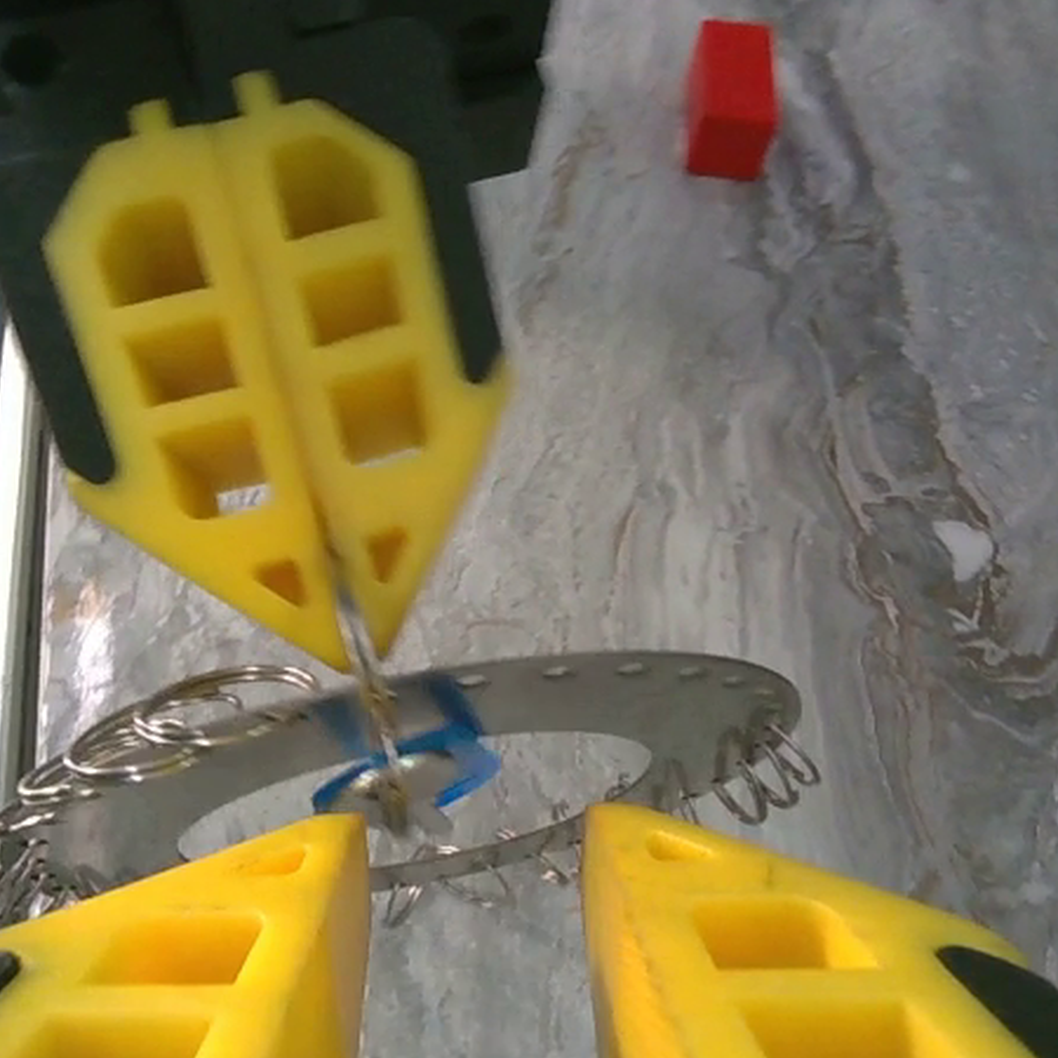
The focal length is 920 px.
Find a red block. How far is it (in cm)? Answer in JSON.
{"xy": [732, 76], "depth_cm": 35.8}
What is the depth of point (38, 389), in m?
0.097
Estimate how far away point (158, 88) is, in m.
0.099
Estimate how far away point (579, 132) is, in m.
0.382
